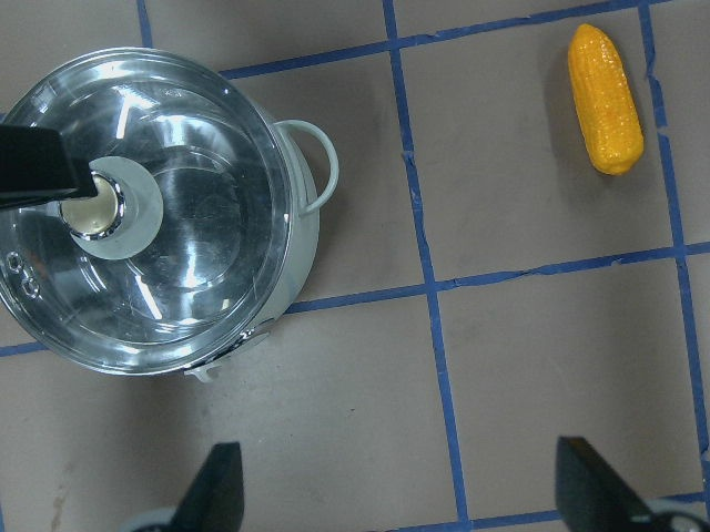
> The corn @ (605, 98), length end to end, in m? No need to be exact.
0.14m.
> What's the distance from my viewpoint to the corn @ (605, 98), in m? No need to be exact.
0.45m.
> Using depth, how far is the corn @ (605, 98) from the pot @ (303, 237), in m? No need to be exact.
0.29m.
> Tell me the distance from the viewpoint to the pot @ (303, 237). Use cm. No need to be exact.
42cm.
